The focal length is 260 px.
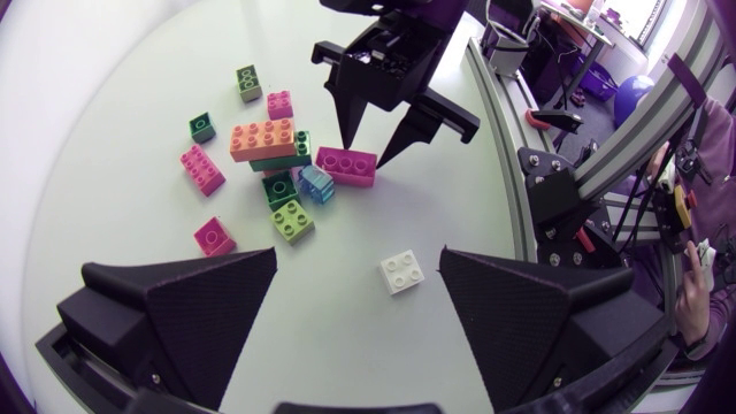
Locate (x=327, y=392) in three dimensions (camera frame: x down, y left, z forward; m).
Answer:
(0.184, 0.025, 0.180)

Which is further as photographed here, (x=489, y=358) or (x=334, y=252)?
(x=334, y=252)

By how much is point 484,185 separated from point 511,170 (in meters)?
0.041

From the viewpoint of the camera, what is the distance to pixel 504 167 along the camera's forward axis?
296 millimetres

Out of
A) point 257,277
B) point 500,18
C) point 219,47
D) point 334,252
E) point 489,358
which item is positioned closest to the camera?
point 489,358

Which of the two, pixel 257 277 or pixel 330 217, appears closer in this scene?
pixel 257 277

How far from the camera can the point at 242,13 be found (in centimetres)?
49.8

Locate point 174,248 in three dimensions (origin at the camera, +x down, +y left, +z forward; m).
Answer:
(0.069, 0.201, 0.234)

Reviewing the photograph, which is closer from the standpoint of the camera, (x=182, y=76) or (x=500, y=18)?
(x=500, y=18)

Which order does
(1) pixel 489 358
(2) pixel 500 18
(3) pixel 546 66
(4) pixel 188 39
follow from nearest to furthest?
(1) pixel 489 358 < (2) pixel 500 18 < (4) pixel 188 39 < (3) pixel 546 66

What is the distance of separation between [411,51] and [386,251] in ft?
0.588

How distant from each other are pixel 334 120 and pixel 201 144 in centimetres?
18.0

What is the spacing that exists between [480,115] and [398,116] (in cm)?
12.9

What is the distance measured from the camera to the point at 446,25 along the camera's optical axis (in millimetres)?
153

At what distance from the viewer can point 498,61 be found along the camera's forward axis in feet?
1.105

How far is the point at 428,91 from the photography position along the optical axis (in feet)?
0.675

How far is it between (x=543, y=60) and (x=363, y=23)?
1520 mm

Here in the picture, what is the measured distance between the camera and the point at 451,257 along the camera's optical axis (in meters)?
0.105

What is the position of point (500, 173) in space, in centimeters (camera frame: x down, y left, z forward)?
(-1.8, -18.7, 29.9)

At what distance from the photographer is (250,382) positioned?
0.584 ft

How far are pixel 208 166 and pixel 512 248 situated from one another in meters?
0.356

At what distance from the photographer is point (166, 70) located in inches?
15.31

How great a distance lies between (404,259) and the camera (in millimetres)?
223
